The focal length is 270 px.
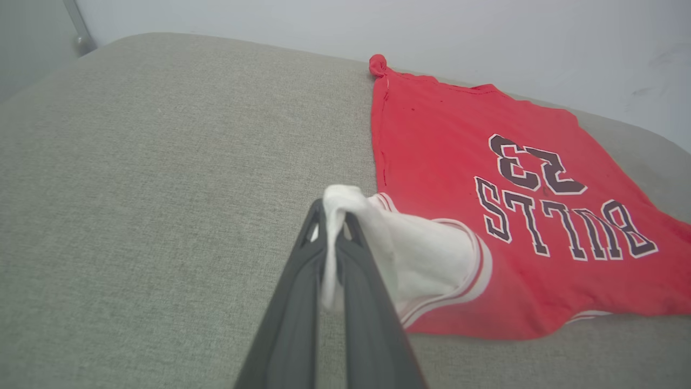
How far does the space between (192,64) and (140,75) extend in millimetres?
64

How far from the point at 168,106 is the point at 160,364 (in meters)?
0.24

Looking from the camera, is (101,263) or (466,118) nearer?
(101,263)

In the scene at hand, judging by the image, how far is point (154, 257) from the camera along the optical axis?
178 millimetres

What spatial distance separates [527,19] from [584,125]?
0.28 metres

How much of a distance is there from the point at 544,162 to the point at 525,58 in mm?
449

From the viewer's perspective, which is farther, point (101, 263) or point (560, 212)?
point (560, 212)

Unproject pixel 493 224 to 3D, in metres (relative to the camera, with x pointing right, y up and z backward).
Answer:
(0.131, -0.034, -0.230)

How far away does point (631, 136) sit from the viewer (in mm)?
442

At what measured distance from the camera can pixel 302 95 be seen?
12.76 inches

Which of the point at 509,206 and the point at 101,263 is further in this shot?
the point at 509,206

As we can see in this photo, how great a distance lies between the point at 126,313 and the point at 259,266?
0.275ft

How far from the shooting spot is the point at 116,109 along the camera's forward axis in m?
0.26

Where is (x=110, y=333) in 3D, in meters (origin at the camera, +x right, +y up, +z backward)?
(-0.139, -0.088, -0.150)

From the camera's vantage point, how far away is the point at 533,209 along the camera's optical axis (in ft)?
0.81

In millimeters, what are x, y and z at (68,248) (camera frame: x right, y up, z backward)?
(-189, -43, -171)

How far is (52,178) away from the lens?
0.20 meters

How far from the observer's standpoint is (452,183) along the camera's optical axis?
0.26 meters

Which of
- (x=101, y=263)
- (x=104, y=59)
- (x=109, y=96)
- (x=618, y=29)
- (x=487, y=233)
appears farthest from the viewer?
(x=618, y=29)

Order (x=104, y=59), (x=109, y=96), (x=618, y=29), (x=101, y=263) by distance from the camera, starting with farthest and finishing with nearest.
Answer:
(x=618, y=29), (x=104, y=59), (x=109, y=96), (x=101, y=263)

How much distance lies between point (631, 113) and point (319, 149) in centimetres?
92.5

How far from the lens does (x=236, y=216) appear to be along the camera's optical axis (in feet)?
0.67

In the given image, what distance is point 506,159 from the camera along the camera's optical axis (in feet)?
0.97
